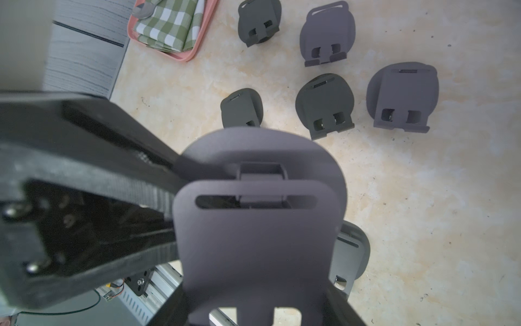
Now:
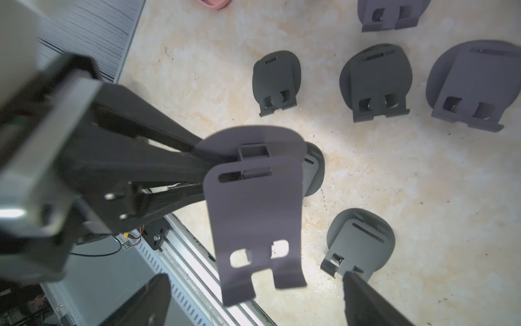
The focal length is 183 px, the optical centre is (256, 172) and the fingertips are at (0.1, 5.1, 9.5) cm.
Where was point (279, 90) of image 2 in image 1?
[245, 121]
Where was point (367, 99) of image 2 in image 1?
[319, 119]
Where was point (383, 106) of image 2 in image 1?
[333, 124]
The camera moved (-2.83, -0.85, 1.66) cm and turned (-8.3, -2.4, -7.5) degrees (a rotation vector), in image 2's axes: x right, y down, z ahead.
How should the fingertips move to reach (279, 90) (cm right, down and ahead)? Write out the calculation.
Match in image 1: (245, 121)
Lens distortion: small
Without the rotation = (245, 121) rotated by (8.3, 2.4, 7.5) degrees = (261, 91)
Disparity in x = 261 - 279 = -18 px
Pixels from centre = 261 - 256 = 5 px
Depth = (focal length * move right - pixels from centre * move ahead) / disparity = (183 * (-2.83) - 5 * 1.66) / (-18) = (-517.89 - 8.3) / (-18) = -526.19 / (-18) = 29.2 cm
Right of the camera ~ 3.6 cm
Down from the camera ~ -12.2 cm
From the fingertips = (right, down, depth) - fingertips = (3.6, -12.2, 29.2) - (0.1, 5.1, 9.5) = (3.5, -17.3, 19.7) cm
Between the fingers? no
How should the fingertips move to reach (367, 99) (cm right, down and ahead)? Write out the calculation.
Match in image 1: (319, 119)
Lens distortion: small
Without the rotation = (319, 119) rotated by (8.3, 2.4, 7.5) degrees = (340, 98)
Disparity in x = 340 - 367 = -27 px
Pixels from centre = 340 - 256 = 84 px
Depth = (focal length * move right - pixels from centre * move ahead) / disparity = (183 * (-2.83) - 84 * 1.66) / (-27) = (-517.89 - 139.44) / (-27) = -657.33 / (-27) = 24.3 cm
Right of the camera ~ 14.7 cm
Down from the camera ~ -9.1 cm
From the fingertips = (right, down, depth) - fingertips = (14.7, -9.1, 24.3) - (0.1, 5.1, 9.5) = (14.6, -14.2, 14.8) cm
Between the fingers? no
